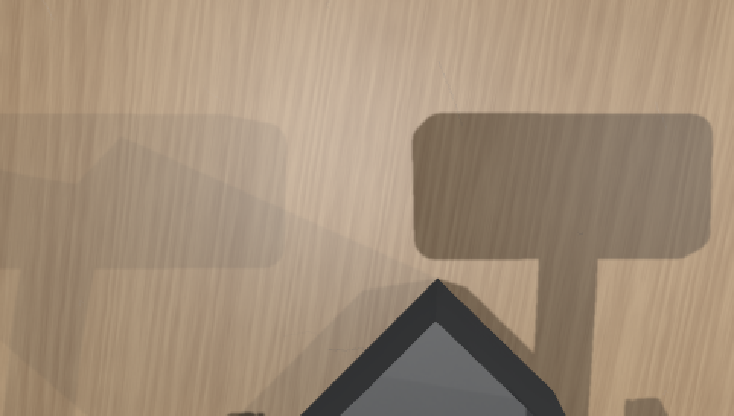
From the lens, pixel (6, 267) is about 18.8 cm away.
Relative to the camera, pixel (498, 116) sits at a depth of 17.2 cm.
The camera is separated from pixel (317, 75) by 17.7 cm.
The distance from the camera to pixel (136, 316) is 18.6 cm.
The real-world distance between pixel (486, 118) and pixel (136, 316) is approximately 10.2 cm.
The estimated depth of pixel (486, 118) from the camera is 17.3 cm.
